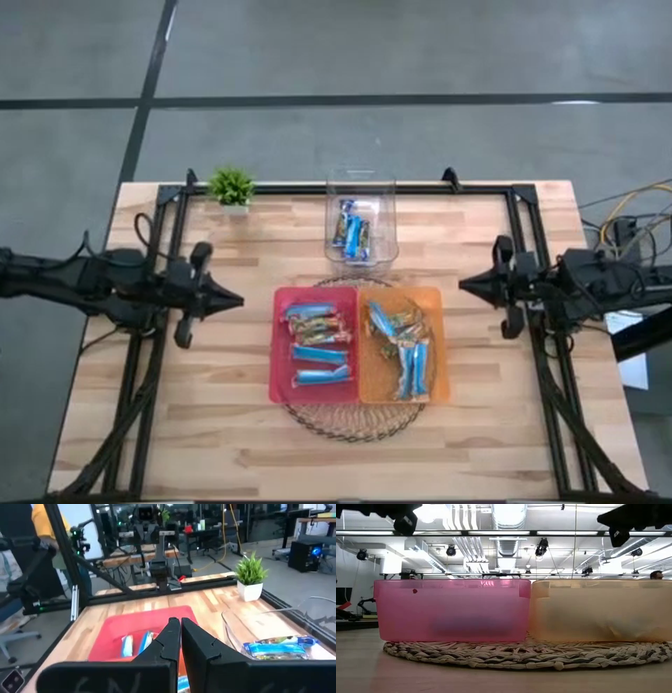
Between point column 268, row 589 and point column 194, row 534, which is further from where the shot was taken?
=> point column 194, row 534
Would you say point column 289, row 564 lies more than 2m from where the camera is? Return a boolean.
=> true
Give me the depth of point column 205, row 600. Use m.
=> 0.69m
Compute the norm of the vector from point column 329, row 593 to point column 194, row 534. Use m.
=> 2.74m
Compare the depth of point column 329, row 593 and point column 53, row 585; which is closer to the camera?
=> point column 329, row 593
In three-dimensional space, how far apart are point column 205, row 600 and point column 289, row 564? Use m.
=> 3.30m
